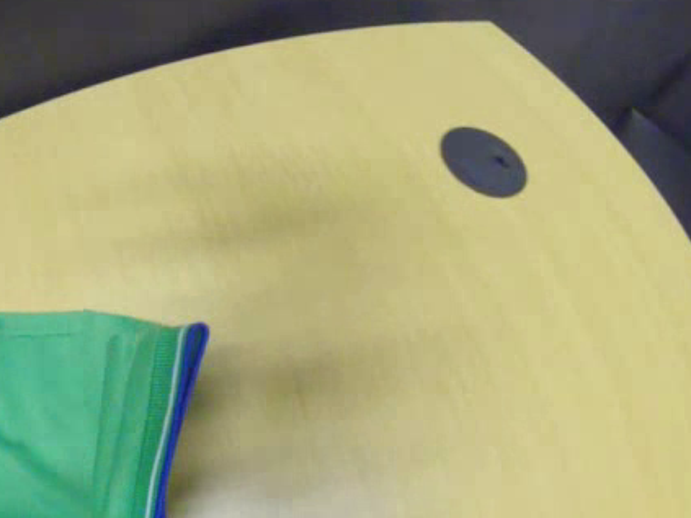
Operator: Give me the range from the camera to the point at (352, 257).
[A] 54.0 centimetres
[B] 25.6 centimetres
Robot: [B] 25.6 centimetres
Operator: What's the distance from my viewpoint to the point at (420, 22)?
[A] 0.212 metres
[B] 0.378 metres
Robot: [B] 0.378 metres
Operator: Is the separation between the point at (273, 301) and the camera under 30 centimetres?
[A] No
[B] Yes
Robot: [B] Yes
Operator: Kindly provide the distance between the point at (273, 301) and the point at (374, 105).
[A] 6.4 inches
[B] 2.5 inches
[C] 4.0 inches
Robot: [A] 6.4 inches
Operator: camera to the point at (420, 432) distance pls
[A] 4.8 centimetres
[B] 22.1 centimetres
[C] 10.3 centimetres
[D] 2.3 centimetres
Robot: [B] 22.1 centimetres
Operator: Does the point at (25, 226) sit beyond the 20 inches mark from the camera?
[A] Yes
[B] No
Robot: [B] No
